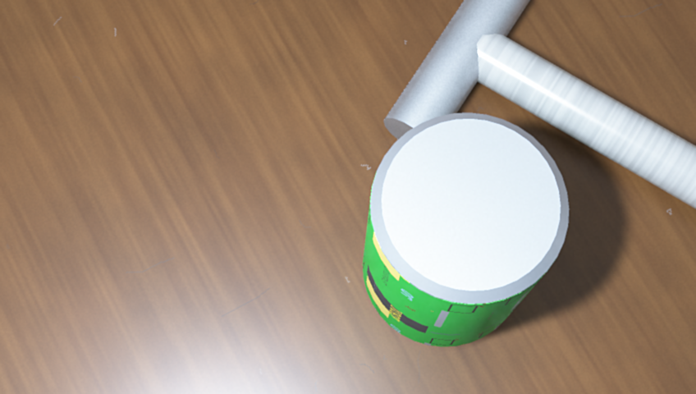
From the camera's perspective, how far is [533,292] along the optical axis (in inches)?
19.76

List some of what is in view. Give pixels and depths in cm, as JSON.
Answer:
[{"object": "can", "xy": [460, 227], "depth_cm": 39.6}]

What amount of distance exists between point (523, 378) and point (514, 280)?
114 millimetres

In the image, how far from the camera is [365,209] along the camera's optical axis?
0.512m

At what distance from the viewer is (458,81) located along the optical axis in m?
0.505

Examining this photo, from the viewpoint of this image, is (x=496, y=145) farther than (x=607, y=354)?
No

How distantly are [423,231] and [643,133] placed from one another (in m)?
0.155

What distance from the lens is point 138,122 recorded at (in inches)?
20.58

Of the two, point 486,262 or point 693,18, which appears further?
point 693,18

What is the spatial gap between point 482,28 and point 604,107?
6.8 centimetres

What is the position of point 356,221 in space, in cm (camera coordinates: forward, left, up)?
(51.0, -0.4, -1.1)

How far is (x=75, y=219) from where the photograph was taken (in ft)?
1.668

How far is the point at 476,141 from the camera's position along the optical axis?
40.6 cm

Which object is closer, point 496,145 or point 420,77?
point 496,145

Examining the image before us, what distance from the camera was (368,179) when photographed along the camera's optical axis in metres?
0.516

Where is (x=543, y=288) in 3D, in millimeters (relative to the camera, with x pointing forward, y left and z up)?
(502, -91, -42)

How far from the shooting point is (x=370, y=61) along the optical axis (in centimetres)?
53.4

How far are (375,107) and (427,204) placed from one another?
0.452 ft
